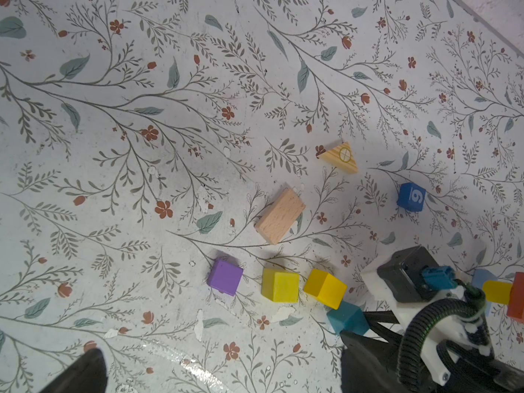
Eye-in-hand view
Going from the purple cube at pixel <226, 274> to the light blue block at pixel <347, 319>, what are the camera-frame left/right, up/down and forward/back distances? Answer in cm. 14.1 centimetres to the right, 5.4 centimetres down and 2.5 centimetres forward.
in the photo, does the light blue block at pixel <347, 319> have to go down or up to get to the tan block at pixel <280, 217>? Up.
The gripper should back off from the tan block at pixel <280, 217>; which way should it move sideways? Left.
